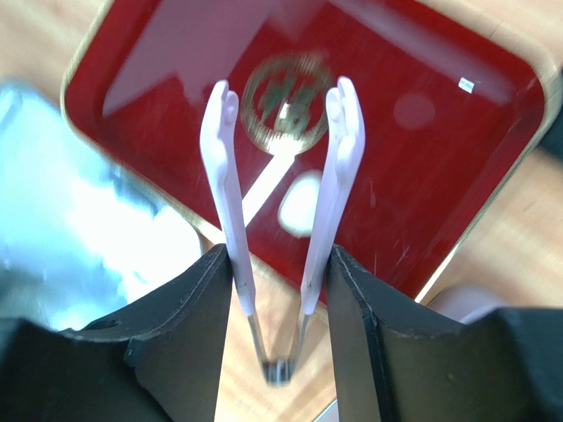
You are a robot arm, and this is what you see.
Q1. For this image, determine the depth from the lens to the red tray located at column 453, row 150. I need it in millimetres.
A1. Close to 204 millimetres.

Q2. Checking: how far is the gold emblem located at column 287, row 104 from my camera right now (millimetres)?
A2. 218 millimetres.

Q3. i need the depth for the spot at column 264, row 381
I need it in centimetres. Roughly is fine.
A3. 23 centimetres, roughly.

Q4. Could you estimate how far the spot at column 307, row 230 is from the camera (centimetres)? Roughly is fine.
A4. Roughly 22 centimetres.

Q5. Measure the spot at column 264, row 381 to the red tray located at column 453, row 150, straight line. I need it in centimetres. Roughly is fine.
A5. roughly 17 centimetres

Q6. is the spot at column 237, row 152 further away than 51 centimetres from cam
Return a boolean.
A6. false

